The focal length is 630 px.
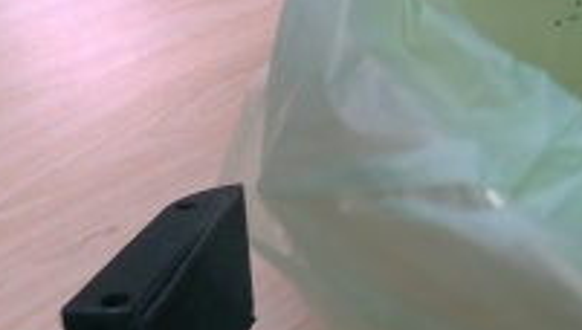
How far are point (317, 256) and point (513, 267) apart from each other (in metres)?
0.06

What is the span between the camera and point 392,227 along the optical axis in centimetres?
13.1

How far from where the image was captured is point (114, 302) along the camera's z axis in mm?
73

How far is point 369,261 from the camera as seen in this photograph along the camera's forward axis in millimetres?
146

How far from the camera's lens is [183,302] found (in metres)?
0.08

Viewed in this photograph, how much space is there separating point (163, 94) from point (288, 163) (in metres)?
0.20

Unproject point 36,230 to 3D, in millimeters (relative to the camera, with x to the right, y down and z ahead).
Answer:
(-109, 29, 300)

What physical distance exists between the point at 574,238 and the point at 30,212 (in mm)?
255

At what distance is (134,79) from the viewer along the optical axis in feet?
1.13

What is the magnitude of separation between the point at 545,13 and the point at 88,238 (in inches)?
8.39

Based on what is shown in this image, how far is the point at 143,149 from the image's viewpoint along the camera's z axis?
31.9 centimetres

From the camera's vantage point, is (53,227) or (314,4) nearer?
(314,4)

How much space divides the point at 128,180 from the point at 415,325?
19.3cm

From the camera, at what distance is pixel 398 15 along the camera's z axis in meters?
0.15

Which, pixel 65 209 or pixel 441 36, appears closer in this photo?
pixel 441 36

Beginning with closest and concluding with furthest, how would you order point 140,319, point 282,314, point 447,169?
point 140,319 < point 447,169 < point 282,314

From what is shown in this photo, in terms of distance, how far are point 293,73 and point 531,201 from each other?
0.207 ft

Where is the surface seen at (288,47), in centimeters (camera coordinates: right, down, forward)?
(0.0, -2.9, 15.7)

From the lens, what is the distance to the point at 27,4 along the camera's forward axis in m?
0.38

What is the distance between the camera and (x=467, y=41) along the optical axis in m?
0.16

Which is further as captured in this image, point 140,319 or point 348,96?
point 348,96

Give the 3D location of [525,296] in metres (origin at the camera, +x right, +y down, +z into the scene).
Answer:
(0.046, 0.026, 0.118)

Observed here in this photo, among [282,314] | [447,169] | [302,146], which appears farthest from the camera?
[282,314]
